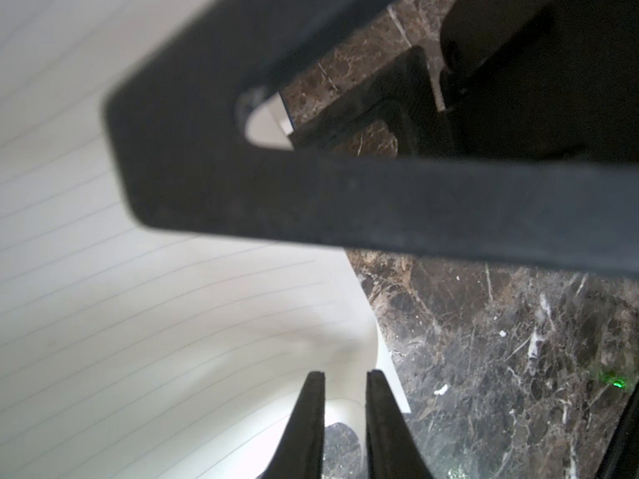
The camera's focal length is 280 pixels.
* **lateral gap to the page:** left: 8.2 cm
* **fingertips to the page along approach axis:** 1.7 cm
